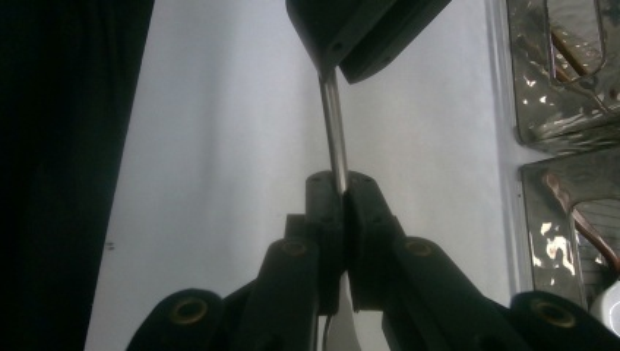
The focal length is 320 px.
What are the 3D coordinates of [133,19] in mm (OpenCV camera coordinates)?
(-78, -69, 140)

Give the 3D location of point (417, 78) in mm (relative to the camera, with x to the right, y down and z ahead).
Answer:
(72, -66, 213)

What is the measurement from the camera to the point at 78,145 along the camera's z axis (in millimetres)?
129

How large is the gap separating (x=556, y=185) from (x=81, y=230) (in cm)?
27.6

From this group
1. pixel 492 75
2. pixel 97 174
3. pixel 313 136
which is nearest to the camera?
pixel 97 174

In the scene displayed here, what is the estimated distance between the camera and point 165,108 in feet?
0.448

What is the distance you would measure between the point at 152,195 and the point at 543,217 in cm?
24.9

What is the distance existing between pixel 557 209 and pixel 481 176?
0.054 meters

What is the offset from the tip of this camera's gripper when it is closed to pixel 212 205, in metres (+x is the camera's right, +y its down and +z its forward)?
(-0.051, 0.006, 0.025)

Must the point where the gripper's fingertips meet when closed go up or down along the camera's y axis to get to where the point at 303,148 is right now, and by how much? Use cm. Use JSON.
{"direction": "up", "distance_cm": 2.1}

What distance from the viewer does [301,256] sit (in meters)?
0.067

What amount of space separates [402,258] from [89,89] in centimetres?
14.3

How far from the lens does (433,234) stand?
0.635 ft

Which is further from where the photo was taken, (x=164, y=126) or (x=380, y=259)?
(x=164, y=126)

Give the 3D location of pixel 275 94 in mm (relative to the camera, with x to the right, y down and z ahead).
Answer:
(-17, -41, 162)

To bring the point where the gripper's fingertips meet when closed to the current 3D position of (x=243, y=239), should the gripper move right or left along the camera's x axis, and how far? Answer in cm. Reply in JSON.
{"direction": "left", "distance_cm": 3.8}

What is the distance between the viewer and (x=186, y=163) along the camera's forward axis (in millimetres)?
136

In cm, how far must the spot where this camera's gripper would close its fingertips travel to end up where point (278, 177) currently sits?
4.9

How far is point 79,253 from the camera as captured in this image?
115 millimetres

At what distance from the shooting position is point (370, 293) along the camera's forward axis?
77 mm

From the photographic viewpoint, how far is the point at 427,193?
0.198 meters

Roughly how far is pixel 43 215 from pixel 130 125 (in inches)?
1.83

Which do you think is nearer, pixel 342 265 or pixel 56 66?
pixel 342 265

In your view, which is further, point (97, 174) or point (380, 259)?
point (97, 174)

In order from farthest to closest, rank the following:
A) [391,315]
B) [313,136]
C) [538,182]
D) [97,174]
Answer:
[538,182]
[313,136]
[97,174]
[391,315]

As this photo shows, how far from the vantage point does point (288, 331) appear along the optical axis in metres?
0.048

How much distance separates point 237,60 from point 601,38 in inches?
9.32
